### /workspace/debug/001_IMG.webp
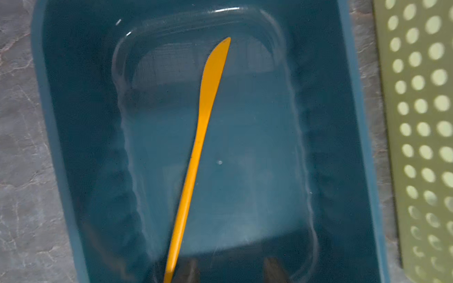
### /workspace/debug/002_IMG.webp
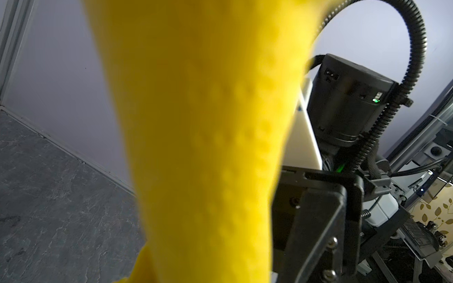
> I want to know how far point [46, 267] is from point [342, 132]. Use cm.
51.0 cm.
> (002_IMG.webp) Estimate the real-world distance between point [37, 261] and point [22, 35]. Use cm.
53.3 cm.
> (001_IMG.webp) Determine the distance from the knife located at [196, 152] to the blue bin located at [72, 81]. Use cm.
9.0 cm.
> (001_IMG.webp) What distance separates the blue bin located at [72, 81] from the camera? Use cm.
13.5 cm.
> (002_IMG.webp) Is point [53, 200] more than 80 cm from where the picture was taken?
No.
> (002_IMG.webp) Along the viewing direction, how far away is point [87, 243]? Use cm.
48.3 cm.
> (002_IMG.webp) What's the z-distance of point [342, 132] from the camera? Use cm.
18.9 cm.
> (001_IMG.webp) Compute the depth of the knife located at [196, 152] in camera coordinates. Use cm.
18.1 cm.
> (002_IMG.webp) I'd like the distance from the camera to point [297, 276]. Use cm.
10.2 cm.
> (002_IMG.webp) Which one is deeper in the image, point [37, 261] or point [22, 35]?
Point [22, 35].
